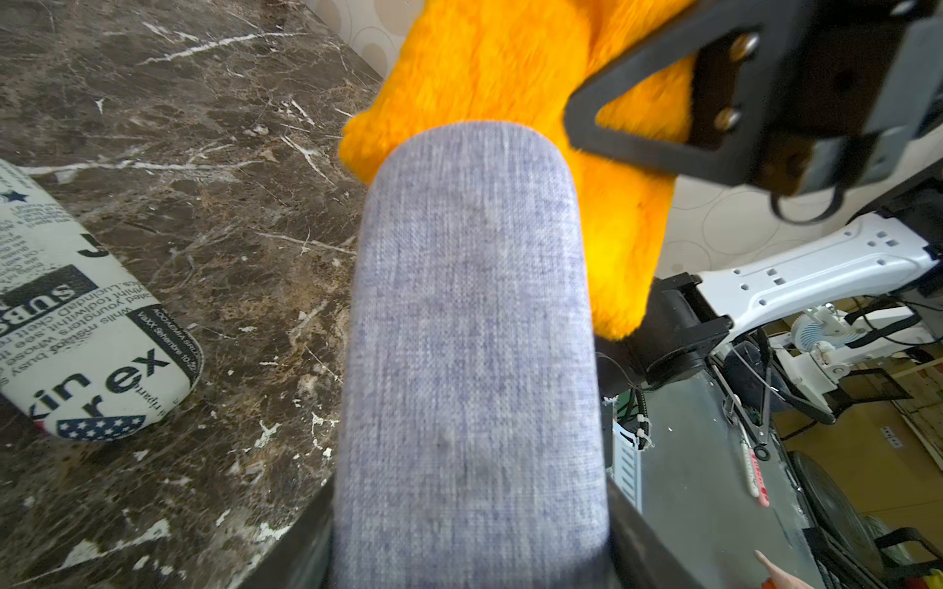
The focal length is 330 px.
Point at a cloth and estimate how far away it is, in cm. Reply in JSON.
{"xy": [469, 499], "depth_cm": 6.6}
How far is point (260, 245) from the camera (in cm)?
26.0
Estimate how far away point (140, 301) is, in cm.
16.3
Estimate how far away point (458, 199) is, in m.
0.08
